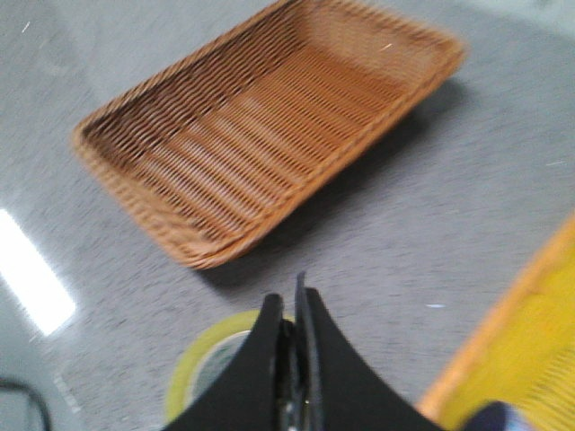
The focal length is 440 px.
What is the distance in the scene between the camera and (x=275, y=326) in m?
0.093

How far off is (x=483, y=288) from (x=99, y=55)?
59.4cm

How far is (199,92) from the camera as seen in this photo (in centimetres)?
51.2

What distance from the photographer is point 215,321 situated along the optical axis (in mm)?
368

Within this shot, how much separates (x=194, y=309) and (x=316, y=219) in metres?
0.137

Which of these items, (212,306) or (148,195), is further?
(148,195)

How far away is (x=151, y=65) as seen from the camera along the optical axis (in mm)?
618

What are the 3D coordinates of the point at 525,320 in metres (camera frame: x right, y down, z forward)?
(0.156, 0.075, 0.290)

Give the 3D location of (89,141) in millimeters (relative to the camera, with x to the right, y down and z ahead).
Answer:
(-194, -63, 443)

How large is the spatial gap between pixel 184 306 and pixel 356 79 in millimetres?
323

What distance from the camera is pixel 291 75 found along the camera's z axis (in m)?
0.547

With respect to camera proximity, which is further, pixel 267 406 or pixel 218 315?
pixel 218 315

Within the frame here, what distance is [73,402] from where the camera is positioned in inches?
13.46

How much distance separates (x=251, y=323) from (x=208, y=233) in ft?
0.421

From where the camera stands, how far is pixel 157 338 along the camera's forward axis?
365 millimetres

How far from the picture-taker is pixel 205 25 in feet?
2.185

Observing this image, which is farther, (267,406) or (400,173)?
(400,173)

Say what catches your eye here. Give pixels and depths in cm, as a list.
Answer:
- tape (195,358): 29.9 cm
